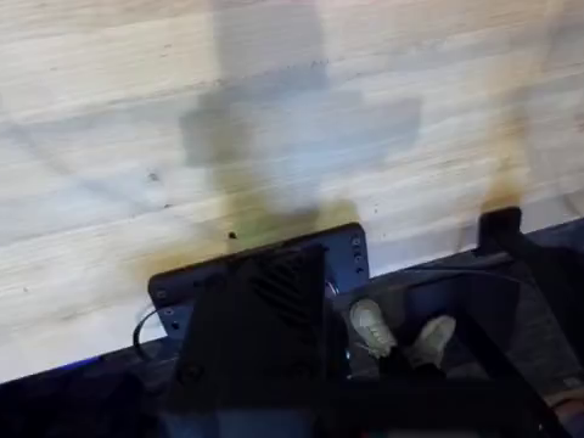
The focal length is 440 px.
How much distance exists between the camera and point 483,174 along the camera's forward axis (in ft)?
1.380

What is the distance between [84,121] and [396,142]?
246 mm

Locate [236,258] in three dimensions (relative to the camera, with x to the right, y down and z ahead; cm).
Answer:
(-4.9, 3.6, 40.6)

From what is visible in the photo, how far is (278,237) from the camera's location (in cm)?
40.8

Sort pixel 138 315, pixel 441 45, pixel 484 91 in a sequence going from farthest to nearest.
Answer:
pixel 138 315 → pixel 484 91 → pixel 441 45

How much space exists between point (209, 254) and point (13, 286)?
15.6cm

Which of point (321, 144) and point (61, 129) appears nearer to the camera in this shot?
point (61, 129)

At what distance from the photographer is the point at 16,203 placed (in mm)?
349

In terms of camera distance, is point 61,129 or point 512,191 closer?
point 61,129

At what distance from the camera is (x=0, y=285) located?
1.234ft

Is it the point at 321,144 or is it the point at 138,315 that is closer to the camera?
the point at 321,144

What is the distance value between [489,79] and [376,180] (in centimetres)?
13.1

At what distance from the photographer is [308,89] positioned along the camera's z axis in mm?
350

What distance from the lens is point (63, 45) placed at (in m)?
0.306

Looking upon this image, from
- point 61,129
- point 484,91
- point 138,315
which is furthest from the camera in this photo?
point 138,315

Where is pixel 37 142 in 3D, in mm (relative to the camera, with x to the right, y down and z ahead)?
(-181, -54, 332)

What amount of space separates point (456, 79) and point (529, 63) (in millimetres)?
71

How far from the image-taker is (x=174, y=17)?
31.1 centimetres

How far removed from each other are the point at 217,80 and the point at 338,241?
0.174m

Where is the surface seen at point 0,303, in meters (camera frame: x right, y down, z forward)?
(-0.239, 0.070, 0.384)

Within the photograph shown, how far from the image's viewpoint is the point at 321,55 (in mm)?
340

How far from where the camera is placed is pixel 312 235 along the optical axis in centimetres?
41.1

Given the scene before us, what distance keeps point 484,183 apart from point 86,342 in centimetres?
40.6
